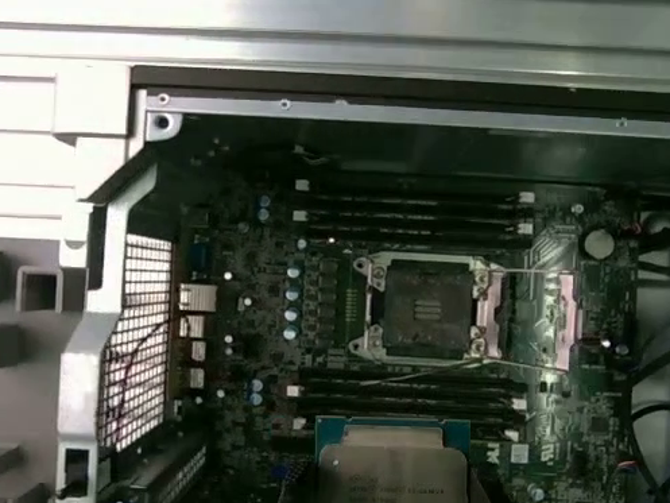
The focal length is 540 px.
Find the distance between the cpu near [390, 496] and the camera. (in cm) 14.8 centimeters or so.
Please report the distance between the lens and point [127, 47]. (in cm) Roughly 40.2 centimeters from the viewpoint.
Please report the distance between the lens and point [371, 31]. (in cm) Approximately 39.3 centimeters.
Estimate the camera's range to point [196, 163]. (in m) I'd say 0.287 meters.
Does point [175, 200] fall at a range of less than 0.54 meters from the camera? yes
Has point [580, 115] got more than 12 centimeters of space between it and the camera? yes
